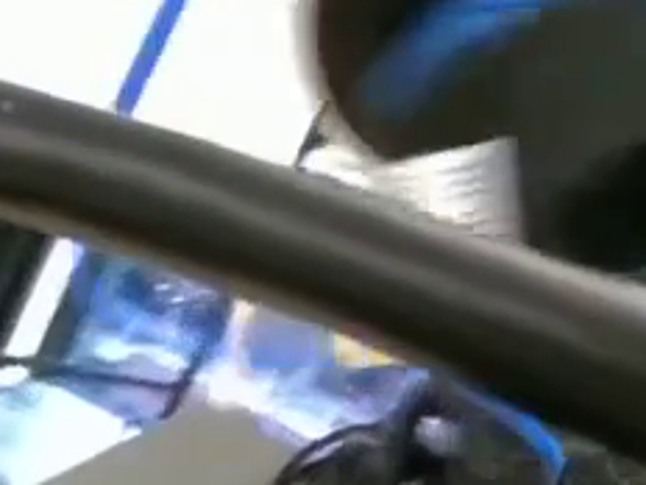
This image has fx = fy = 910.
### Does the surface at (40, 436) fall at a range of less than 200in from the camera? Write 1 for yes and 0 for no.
1

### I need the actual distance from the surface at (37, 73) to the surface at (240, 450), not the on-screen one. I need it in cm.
162.9cm.

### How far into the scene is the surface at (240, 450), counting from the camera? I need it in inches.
50.3in.

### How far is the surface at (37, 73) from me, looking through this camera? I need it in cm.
259.1cm.

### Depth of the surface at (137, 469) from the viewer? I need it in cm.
109.6cm.

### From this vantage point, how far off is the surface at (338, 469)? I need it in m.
0.525m.

